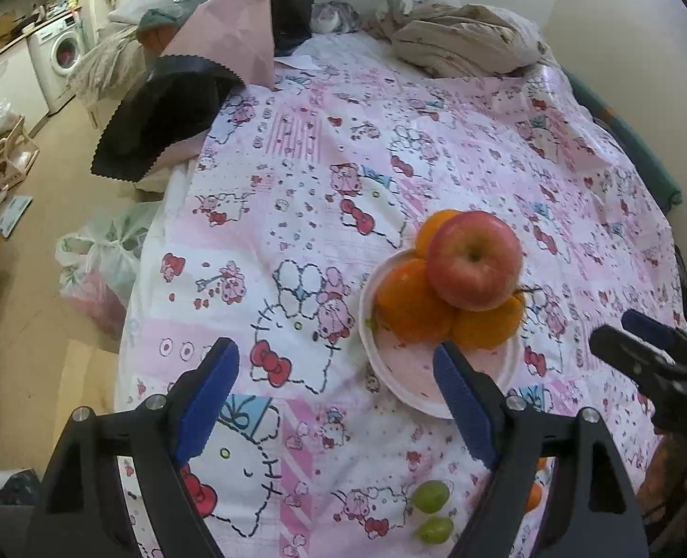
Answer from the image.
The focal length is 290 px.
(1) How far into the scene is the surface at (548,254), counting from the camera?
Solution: 15.4 in.
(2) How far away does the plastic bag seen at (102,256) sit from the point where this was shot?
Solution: 19.7 in.
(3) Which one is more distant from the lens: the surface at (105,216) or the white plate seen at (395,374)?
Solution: The surface at (105,216).
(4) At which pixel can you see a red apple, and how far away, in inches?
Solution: (475,259), 8.0 in
